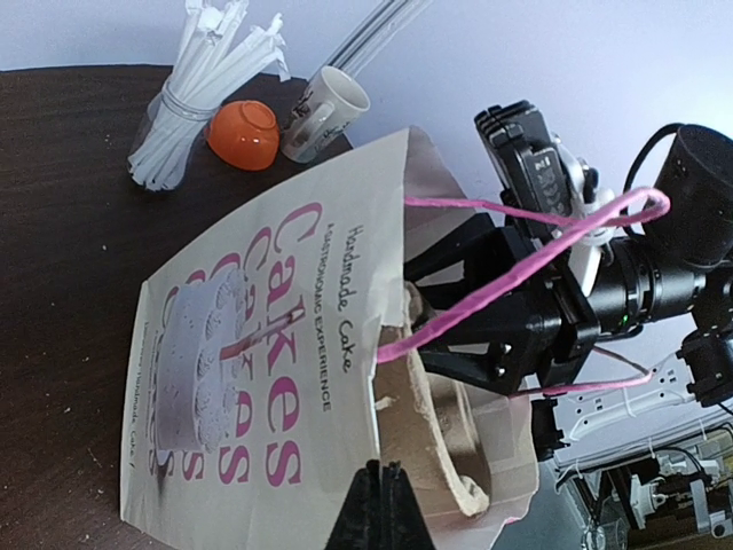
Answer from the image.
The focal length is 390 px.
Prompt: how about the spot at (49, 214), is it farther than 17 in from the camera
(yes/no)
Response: no

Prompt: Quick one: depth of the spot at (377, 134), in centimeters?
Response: The camera is 75.2 cm from the spot at (377, 134).

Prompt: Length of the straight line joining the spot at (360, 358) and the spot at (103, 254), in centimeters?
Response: About 33.1 cm apart.

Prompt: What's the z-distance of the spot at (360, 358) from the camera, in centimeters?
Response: Somewhere near 10.7 cm.

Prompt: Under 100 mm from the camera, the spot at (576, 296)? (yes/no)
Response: no

